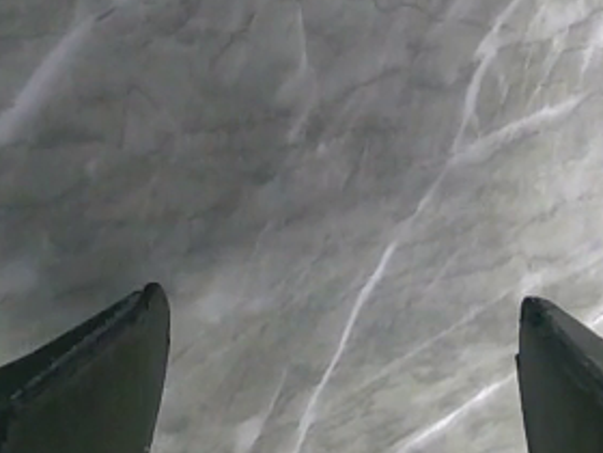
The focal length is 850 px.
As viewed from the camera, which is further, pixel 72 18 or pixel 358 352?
pixel 358 352

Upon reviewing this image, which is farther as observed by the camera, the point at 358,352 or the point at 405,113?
the point at 358,352

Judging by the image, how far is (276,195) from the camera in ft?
0.51

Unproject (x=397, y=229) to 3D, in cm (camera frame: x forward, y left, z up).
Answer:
(17.0, -2.0, -0.1)

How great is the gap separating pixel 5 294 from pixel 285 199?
0.05 meters

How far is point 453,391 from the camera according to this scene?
0.21 m

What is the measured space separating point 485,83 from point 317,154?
0.04 meters

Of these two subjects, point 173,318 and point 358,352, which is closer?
point 173,318

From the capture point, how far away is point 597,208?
0.616 ft

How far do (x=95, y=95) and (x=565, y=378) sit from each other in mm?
82

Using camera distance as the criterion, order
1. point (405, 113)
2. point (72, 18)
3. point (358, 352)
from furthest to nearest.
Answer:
point (358, 352), point (405, 113), point (72, 18)

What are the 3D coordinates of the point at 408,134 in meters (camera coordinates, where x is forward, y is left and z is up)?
(0.158, -0.020, 0.017)

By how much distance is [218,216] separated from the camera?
0.15 m

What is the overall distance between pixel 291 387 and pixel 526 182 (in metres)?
0.07

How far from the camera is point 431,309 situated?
187 millimetres

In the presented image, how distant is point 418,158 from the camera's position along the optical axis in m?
0.16

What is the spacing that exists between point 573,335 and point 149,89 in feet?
0.25

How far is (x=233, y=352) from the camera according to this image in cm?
17.3

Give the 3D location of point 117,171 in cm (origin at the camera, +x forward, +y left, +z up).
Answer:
(14.2, 3.0, 0.9)

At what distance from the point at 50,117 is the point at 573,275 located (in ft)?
0.41

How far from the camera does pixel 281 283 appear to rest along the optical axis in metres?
0.17

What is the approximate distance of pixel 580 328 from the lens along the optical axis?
4.86 inches

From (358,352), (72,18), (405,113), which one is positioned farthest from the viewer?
(358,352)
